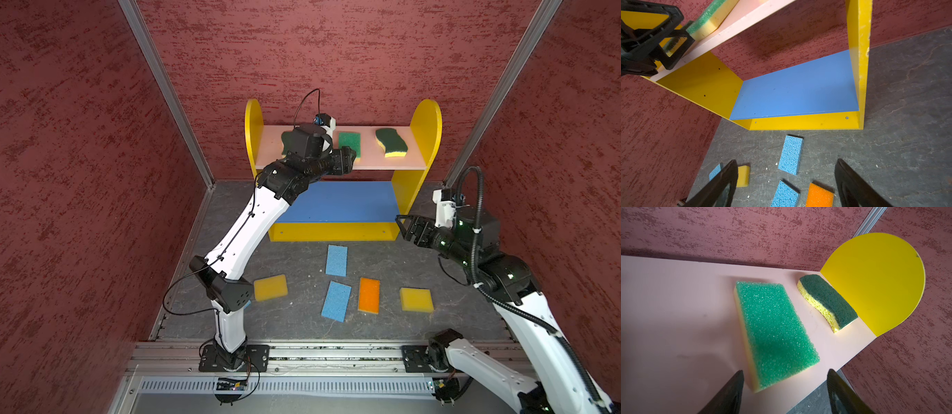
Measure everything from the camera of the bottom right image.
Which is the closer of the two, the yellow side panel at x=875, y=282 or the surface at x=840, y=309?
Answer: surface at x=840, y=309
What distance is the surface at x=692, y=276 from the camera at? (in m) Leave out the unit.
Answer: 0.146
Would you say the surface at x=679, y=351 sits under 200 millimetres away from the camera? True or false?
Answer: True.
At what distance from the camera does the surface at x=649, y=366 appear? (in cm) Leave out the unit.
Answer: 8.5
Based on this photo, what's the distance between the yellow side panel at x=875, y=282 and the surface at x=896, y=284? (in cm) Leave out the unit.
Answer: 3.3
